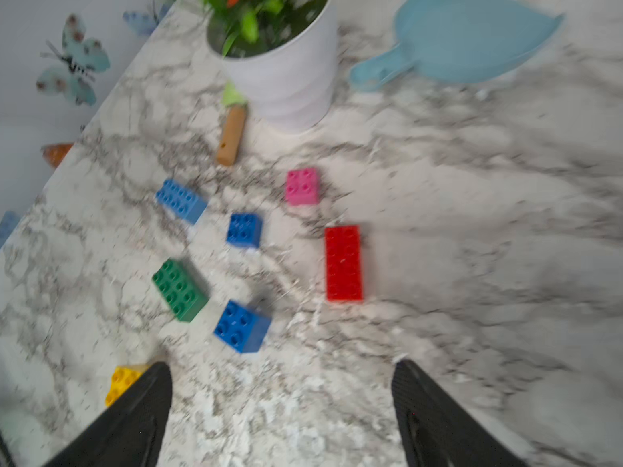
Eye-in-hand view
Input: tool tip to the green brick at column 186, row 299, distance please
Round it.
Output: 21 centimetres
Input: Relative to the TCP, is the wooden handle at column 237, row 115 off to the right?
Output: no
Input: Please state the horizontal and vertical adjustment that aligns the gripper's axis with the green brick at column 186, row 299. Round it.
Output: 9 centimetres to the left, 10 centimetres down
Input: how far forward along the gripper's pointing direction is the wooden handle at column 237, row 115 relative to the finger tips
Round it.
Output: 31 centimetres
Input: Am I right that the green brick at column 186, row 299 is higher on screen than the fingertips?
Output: yes
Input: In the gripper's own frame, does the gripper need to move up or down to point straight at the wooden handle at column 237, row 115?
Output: up
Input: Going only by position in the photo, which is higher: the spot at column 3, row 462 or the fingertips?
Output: the fingertips
